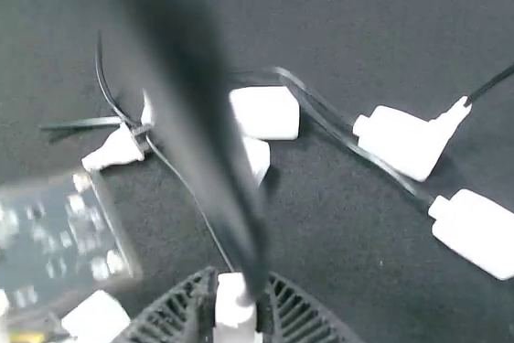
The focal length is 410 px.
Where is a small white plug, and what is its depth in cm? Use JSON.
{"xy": [234, 335], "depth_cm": 12.1}
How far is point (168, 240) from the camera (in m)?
0.26
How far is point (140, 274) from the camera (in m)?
0.25
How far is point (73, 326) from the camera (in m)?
0.24
